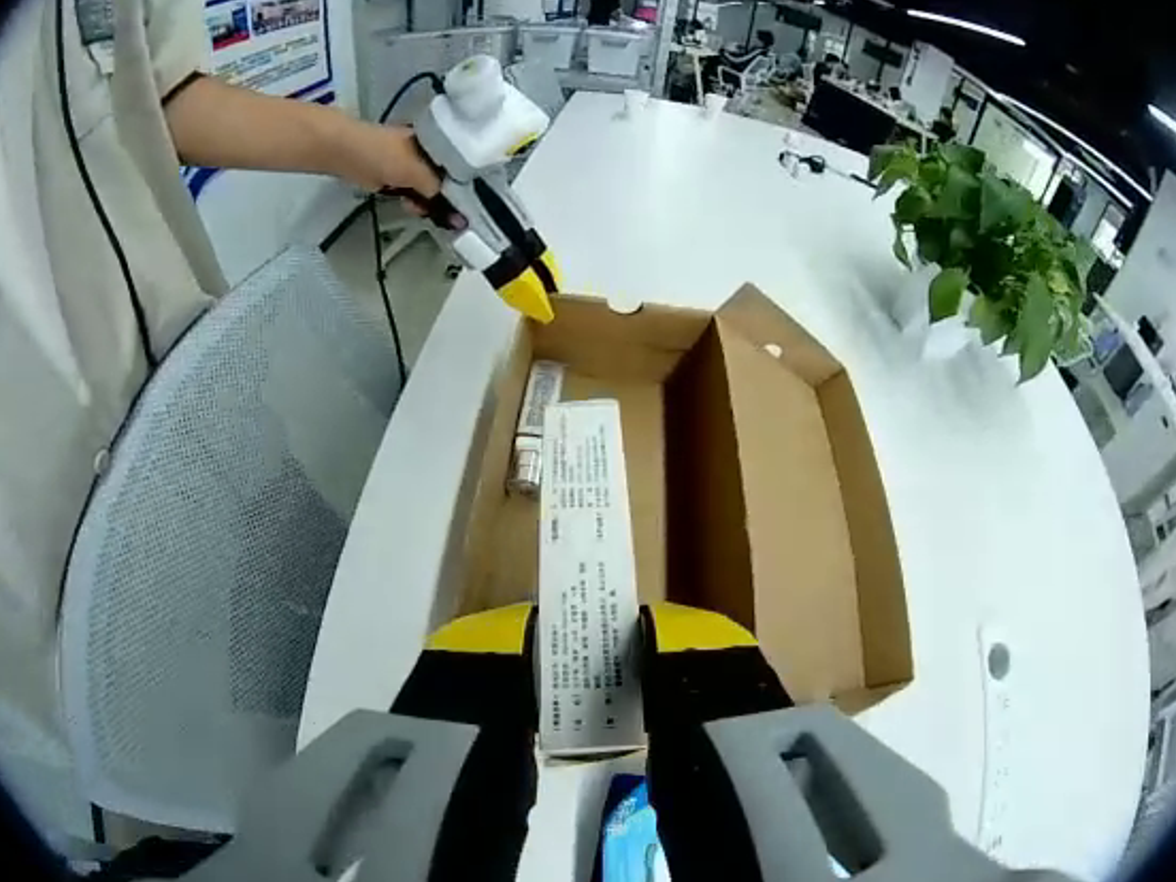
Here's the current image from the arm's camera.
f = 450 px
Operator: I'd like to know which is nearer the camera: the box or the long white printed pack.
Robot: the long white printed pack
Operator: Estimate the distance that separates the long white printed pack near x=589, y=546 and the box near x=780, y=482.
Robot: about 20.9 centimetres
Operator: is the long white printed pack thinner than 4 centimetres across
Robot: yes
